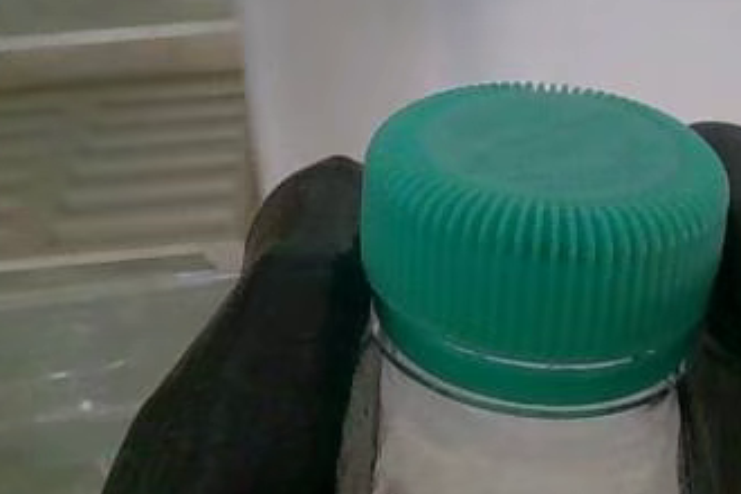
The real-world width of the green cap at (x=542, y=225) is close to 0.028 metres.
